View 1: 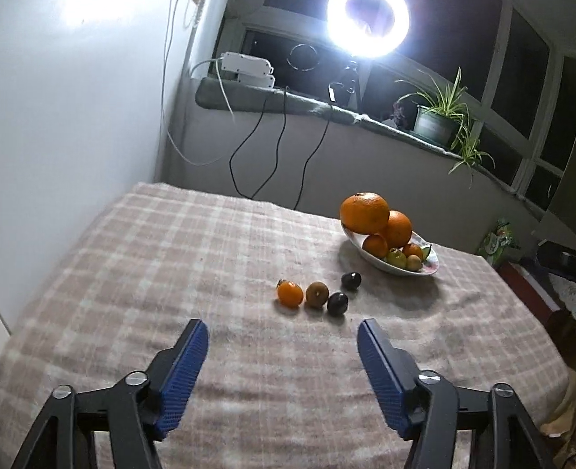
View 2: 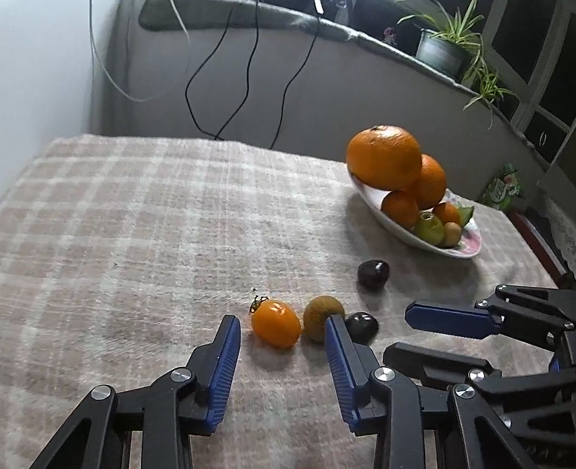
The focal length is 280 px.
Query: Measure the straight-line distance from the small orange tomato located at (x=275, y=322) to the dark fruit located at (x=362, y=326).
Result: 52 millimetres
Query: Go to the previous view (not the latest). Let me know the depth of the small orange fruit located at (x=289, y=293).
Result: 282 millimetres
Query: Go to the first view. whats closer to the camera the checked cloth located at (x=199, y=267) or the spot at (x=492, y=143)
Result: the checked cloth located at (x=199, y=267)
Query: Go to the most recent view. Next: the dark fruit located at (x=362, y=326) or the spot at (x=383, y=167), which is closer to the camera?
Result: the dark fruit located at (x=362, y=326)
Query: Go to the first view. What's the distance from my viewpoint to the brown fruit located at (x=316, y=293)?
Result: 287 millimetres
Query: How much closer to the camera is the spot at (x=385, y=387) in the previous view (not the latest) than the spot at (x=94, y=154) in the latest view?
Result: 153 millimetres
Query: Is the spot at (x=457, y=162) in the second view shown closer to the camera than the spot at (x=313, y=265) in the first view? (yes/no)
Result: no
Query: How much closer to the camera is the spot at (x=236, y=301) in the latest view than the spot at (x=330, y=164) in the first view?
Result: 578 millimetres
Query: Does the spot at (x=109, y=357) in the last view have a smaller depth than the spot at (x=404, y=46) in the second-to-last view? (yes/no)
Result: yes
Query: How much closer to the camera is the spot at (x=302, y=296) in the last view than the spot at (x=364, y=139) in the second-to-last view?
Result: 532 millimetres
